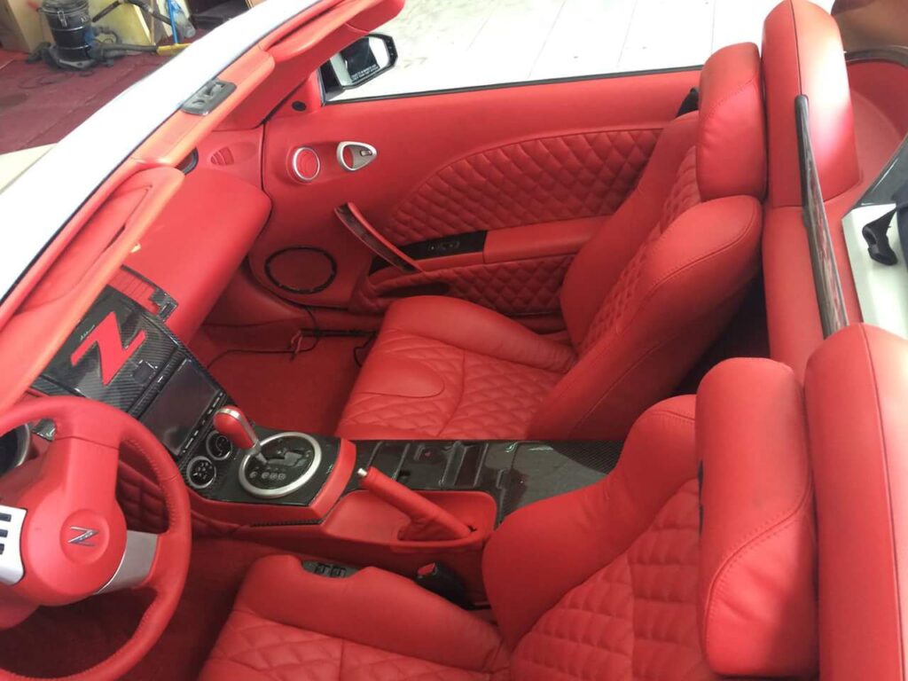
Find the distance between the seat bottom cushion near (451, 374) and the camera. [m] Answer in JSON.
Answer: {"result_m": 2.36}
Work out how far the round speaker cover is from the camera's viewpoint. [m] Answer in JSON.
Answer: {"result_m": 2.66}
i need the depth for the black mirror housing
[m] Answer in JSON.
Answer: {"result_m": 2.53}
